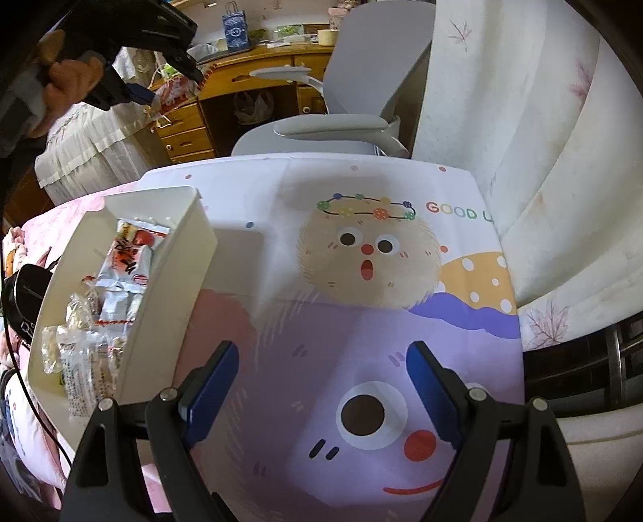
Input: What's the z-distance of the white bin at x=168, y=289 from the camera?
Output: 197 millimetres
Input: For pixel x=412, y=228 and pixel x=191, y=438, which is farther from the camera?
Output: pixel x=412, y=228
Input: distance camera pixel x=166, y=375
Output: 198 millimetres
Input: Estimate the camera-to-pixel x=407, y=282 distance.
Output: 256 millimetres
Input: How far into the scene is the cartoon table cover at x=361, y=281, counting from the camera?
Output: 259 millimetres
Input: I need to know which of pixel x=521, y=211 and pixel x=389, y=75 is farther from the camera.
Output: pixel x=389, y=75
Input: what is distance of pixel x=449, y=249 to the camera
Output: 275 millimetres
